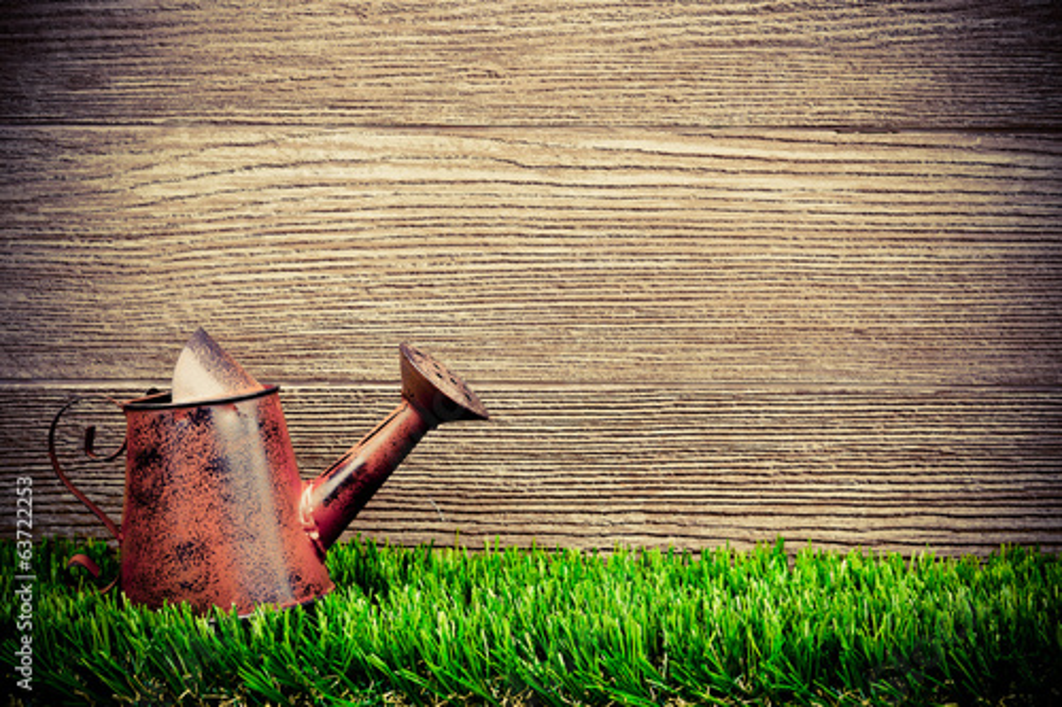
Tell me how long the rusty watering can at column 249, row 483 is, end to end.

16.9 cm.

Compute the depth of the watering can handle at column 88, row 453 in camera coordinates.

30.6 cm.

The watering can spout at column 385, row 446, length end to end?

8.9 cm.

What width must the gripper clear to close on the watering can handle at column 88, row 453?

3.0 cm.

How far from the camera would you say the watering can spout at column 385, row 446 is?

30.3 cm.

how far between the watering can handle at column 88, row 453 and the rusty watering can at column 249, row 483

7.7 cm.

